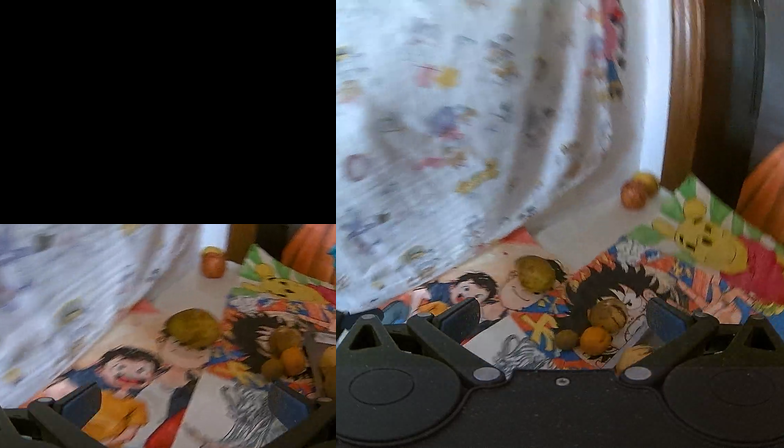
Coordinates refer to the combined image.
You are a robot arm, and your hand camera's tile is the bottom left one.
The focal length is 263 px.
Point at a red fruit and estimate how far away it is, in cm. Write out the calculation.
Pixel: (213, 266)
Opposite edges: (200, 262), (226, 262)
Apparent size = 226 − 200 = 26 px
Actual size ≈ 6.1 cm
Depth = focal length × actual size ÷ apparent size = 263 × 6.1 ÷ 26 = 61.7 cm
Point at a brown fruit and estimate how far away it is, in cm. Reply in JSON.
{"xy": [285, 338], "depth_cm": 33.5}
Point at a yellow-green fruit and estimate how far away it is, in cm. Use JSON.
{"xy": [193, 328], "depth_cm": 33.6}
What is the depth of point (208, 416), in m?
0.245
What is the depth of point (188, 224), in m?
0.477
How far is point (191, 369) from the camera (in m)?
0.317
